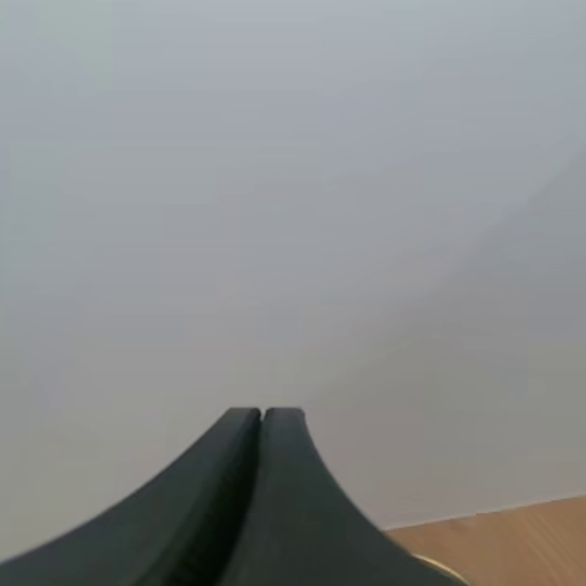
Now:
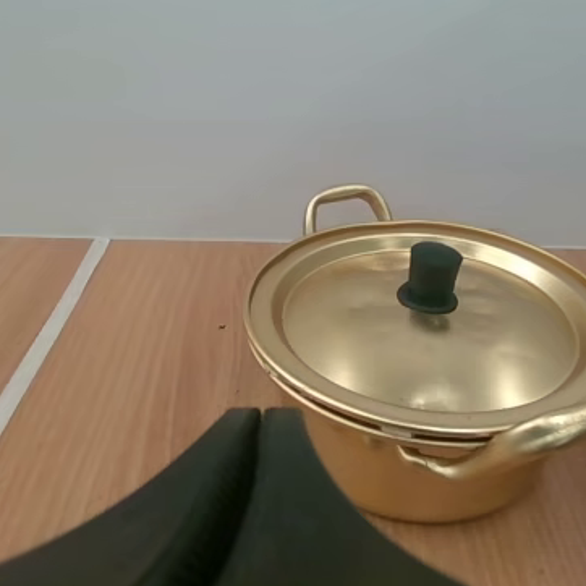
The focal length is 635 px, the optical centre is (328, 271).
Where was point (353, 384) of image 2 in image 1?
out of view
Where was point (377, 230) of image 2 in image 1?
hidden
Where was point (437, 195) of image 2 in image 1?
[363, 490]
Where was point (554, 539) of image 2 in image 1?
out of view
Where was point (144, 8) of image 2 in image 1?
[103, 393]
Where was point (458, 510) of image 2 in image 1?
out of view
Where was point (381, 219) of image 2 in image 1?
hidden
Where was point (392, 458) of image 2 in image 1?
out of view
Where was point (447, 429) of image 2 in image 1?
out of view
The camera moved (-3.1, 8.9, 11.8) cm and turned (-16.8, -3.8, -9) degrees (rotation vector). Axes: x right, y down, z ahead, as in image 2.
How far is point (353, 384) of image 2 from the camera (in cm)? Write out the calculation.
Same point in image 1: out of view, so can't triangulate
Depth ≈ 24.8 cm
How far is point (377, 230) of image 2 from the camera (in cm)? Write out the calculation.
Same point in image 1: hidden, so can't triangulate
Depth ≈ 35.2 cm
